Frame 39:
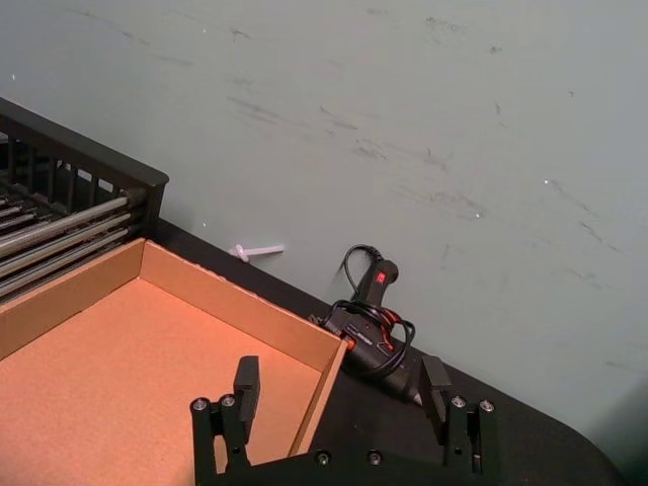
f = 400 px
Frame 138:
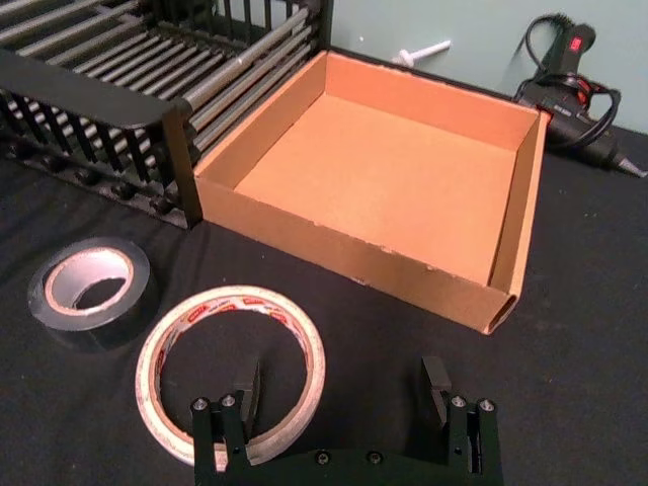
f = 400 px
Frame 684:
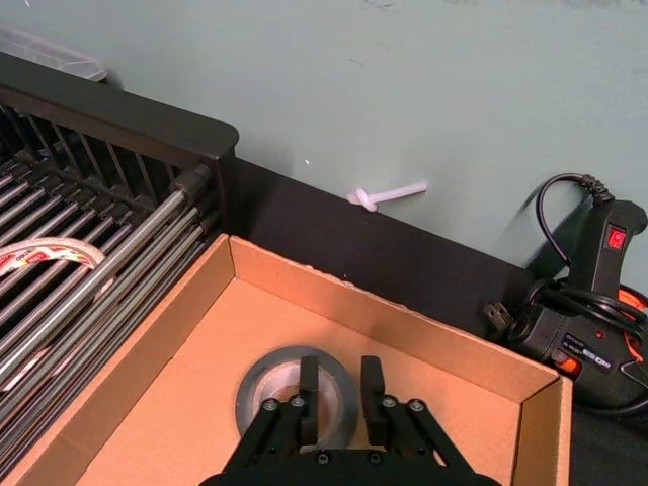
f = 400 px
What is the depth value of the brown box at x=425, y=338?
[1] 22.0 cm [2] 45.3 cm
[1] 22.0 cm
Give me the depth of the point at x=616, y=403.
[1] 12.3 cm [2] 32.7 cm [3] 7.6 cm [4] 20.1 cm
[4] 20.1 cm
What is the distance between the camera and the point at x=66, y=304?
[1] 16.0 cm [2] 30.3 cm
[1] 16.0 cm
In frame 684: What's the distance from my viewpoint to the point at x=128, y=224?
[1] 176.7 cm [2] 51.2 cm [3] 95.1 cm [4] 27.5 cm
[4] 27.5 cm
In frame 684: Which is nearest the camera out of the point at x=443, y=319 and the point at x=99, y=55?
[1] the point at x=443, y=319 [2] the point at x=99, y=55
[1] the point at x=443, y=319
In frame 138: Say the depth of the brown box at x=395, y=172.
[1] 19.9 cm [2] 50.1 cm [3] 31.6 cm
[3] 31.6 cm
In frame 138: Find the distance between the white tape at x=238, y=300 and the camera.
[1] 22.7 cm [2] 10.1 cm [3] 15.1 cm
[1] 22.7 cm
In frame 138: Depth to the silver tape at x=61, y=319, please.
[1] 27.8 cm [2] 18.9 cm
[2] 18.9 cm
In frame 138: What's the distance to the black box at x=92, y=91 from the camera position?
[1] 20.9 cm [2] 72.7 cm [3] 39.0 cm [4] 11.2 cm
[1] 20.9 cm
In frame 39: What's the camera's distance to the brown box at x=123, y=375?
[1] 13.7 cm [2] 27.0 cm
[2] 27.0 cm
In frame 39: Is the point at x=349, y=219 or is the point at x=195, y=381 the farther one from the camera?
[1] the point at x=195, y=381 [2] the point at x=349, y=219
[2] the point at x=349, y=219
